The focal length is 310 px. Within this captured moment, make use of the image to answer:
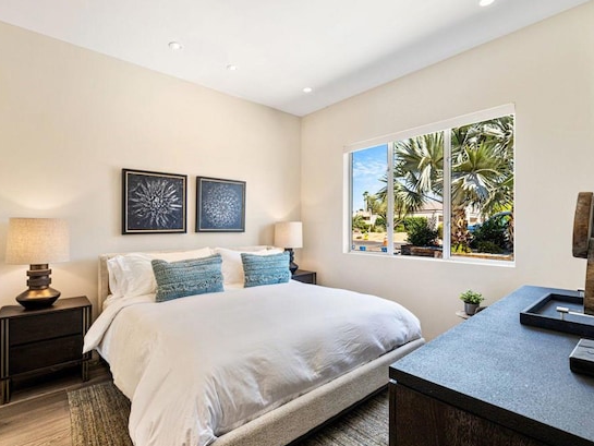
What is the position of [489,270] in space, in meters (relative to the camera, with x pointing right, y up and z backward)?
(1.72, -0.43, -2.90)

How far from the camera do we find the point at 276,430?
1.61 m

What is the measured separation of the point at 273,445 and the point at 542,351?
51.9 inches

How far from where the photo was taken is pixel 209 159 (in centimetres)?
376

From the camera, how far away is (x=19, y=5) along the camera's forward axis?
228 centimetres

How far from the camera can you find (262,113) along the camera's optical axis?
14.1ft

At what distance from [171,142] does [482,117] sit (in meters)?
3.16

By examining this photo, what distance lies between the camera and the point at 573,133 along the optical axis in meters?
2.50

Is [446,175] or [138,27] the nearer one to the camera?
[138,27]

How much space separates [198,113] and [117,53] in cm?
98

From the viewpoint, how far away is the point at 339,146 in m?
4.21

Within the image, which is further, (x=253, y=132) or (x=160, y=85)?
(x=253, y=132)

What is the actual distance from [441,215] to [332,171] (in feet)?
5.02

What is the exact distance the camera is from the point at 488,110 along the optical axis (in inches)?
116

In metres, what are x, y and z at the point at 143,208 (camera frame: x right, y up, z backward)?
(-1.62, 0.15, -3.19)

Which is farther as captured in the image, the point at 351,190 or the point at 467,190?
the point at 351,190

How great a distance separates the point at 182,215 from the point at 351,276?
2.19 m

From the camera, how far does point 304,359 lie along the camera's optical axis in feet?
5.99

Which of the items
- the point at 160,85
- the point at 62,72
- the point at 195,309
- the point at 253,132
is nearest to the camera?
the point at 195,309

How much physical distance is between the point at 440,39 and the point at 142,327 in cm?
337

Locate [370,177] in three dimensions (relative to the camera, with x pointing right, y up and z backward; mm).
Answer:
(914, 581, -4024)

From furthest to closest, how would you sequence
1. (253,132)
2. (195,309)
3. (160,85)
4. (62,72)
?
1. (253,132)
2. (160,85)
3. (62,72)
4. (195,309)

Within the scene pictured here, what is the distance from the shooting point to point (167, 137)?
3.41 meters
